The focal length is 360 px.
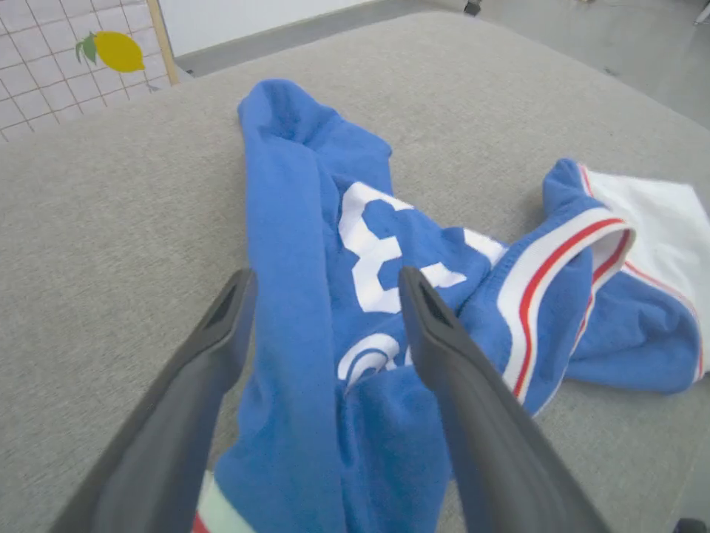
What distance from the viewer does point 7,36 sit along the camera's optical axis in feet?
1.624

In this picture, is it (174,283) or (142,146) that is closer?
(174,283)

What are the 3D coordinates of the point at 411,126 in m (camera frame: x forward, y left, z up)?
(0.321, -0.049, 0.122)

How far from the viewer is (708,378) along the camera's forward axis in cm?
22.0

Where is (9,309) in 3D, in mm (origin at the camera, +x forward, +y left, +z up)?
(164, 175, -22)

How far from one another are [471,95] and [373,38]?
15.0cm

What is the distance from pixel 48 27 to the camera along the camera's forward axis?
527 mm

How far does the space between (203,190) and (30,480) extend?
0.171m

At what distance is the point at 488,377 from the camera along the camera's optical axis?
74 mm

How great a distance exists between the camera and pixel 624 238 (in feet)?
0.655

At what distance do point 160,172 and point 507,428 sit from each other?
0.819ft

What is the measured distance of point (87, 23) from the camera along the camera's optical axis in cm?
56.2

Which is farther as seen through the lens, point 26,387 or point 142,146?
point 142,146

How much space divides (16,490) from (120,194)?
16.4cm

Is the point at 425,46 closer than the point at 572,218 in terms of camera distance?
No

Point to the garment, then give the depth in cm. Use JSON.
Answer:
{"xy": [299, 223], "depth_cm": 17.4}

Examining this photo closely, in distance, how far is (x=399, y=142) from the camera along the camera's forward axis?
0.303 m

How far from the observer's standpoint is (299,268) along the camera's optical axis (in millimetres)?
162
